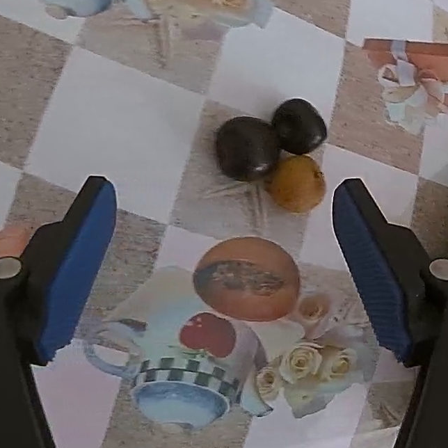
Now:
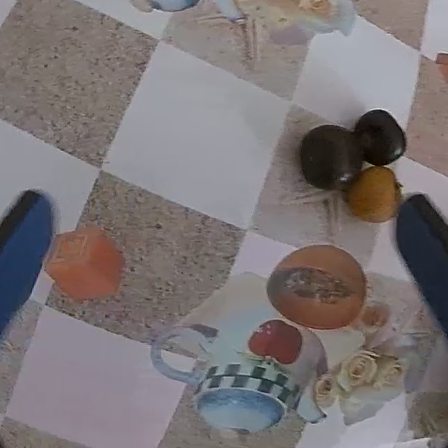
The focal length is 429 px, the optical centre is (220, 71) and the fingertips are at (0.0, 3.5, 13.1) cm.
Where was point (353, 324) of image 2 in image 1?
[290, 315]
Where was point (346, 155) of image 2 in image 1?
[261, 146]
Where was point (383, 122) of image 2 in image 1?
[301, 110]
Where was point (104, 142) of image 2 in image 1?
[24, 145]
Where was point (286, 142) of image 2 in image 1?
[203, 136]
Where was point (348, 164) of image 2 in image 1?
[263, 154]
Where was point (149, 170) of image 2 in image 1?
[68, 170]
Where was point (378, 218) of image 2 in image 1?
[302, 208]
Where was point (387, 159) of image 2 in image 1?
[306, 148]
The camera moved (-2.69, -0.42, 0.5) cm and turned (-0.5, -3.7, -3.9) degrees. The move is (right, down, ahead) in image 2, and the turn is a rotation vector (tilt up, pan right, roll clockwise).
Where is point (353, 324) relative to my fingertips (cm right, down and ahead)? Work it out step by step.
In image 1: (290, 315)
Lens distortion: too large to triangulate
Depth by eye ≈ 17.2 cm
Right of the camera ≈ 6.4 cm
Down from the camera ≈ 12.1 cm
Offset = (right, down, depth) - fingertips = (6.4, 12.1, 17.2) - (0.0, 3.5, 13.1) = (6.4, 8.6, 4.1) cm
Between the fingers? no
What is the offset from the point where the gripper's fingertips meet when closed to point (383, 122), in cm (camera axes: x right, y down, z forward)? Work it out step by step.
In image 1: (301, 110)
Lens distortion: too large to triangulate
Depth by eye ≈ 18.4 cm
Right of the camera ≈ 7.4 cm
Down from the camera ≈ 2.3 cm
Offset = (right, down, depth) - fingertips = (7.4, 2.3, 18.4) - (0.0, 3.5, 13.1) = (7.4, -1.2, 5.3) cm
Between the fingers? no
